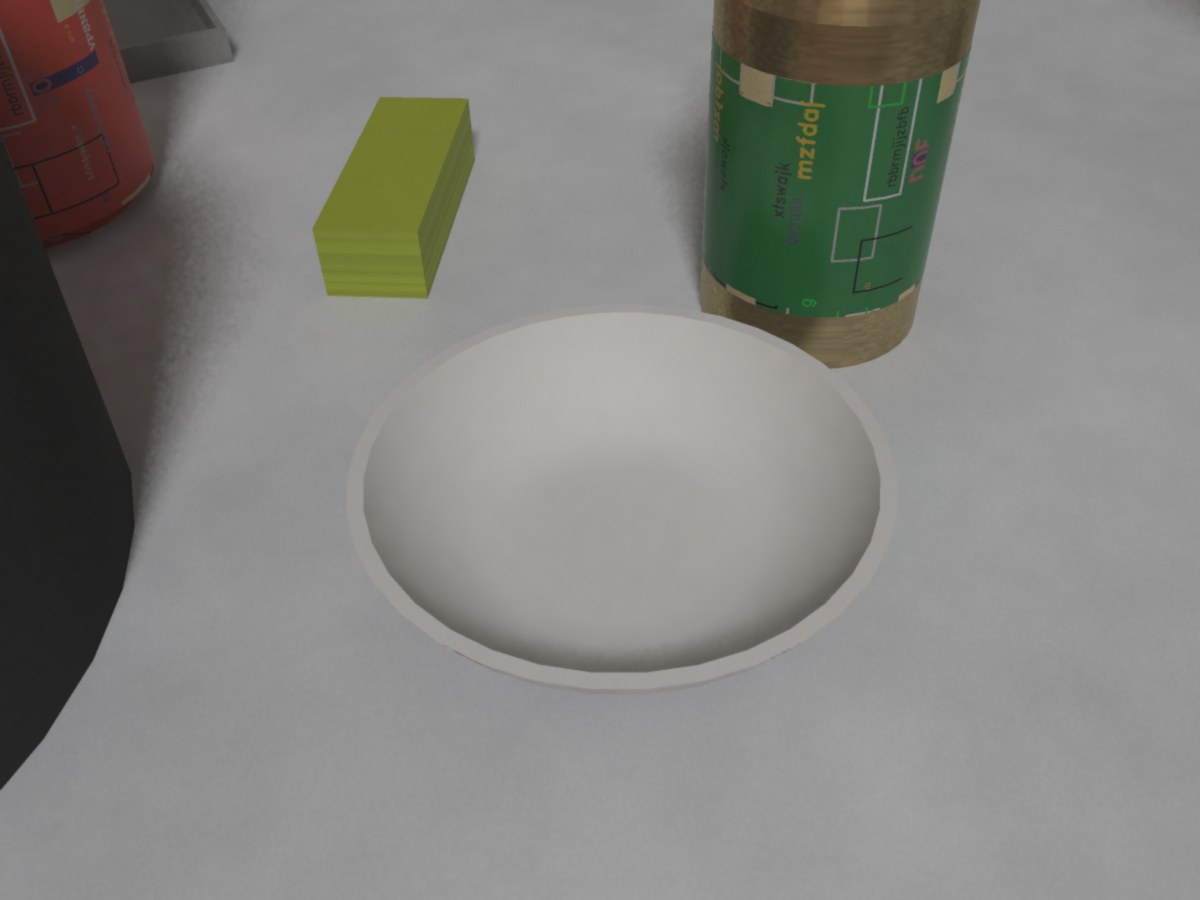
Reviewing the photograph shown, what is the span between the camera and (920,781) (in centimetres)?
18.2

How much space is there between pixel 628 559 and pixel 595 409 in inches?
1.58

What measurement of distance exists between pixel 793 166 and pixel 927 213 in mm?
36

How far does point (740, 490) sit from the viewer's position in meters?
0.226

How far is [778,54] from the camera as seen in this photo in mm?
215

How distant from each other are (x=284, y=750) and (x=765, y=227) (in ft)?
0.472

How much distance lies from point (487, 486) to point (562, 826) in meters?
0.074

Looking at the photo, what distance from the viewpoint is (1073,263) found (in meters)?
0.292

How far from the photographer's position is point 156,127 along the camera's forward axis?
361 millimetres

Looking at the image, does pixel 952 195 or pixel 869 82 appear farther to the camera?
pixel 952 195

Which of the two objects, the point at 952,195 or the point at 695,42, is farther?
the point at 695,42

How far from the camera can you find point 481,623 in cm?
19.6

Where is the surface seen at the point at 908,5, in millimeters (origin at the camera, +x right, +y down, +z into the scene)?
(57, -83, 206)

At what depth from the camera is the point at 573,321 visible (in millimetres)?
237

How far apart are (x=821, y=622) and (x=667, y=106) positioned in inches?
9.27

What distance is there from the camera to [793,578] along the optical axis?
20.3 centimetres

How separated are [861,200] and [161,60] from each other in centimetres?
27.2

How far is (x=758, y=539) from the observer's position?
21.6cm

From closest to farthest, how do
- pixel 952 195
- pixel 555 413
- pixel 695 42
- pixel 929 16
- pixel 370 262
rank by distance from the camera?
pixel 929 16 < pixel 555 413 < pixel 370 262 < pixel 952 195 < pixel 695 42

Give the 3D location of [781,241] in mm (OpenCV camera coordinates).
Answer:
(39, -45, 241)

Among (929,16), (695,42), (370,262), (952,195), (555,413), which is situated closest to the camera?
(929,16)

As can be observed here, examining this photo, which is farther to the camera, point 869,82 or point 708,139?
point 708,139

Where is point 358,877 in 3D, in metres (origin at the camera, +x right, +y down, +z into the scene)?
(-0.037, 0.066, 0.172)
